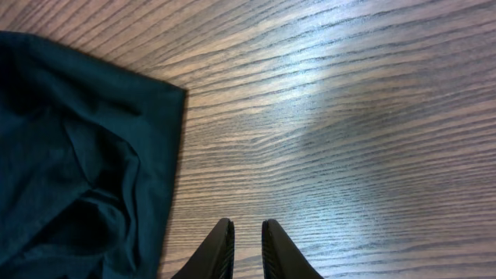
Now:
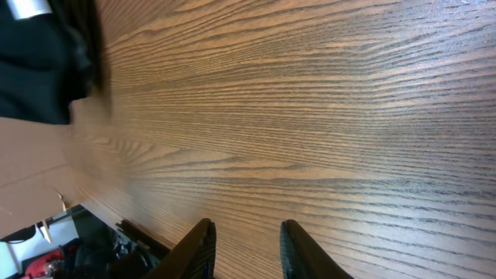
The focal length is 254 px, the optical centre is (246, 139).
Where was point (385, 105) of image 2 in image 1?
[283, 187]
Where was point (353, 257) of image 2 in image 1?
out of view
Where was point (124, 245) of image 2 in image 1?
out of view
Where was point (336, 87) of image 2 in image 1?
[238, 175]
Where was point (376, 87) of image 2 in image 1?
[272, 173]
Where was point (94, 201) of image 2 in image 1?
out of view
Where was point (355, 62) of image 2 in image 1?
[250, 153]
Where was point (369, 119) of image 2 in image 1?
[274, 199]
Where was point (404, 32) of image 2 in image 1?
[282, 127]
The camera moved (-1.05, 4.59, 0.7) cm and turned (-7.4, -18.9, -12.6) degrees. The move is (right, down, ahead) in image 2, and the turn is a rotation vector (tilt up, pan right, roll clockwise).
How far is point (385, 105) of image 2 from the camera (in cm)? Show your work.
Same point in image 1: (283, 187)
Lens distortion: small
Without the rotation = (283, 187) rotated by (7.4, 18.9, 12.6) degrees = (365, 174)
Parallax in y = 174 − 105 = 69 px
Pixels from centre = 174 − 139 = 35 px
Depth = (focal length × move down − pixels from centre × move ahead) ÷ parallax = (254 × 4.59 − 35 × 0.7) ÷ 69 = (1165.86 − 24.5) ÷ 69 = 1141.36 ÷ 69 = 16.5 cm
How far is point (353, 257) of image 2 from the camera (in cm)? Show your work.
Same point in image 1: out of view, so can't triangulate
Depth by eye ≈ 21.2 cm
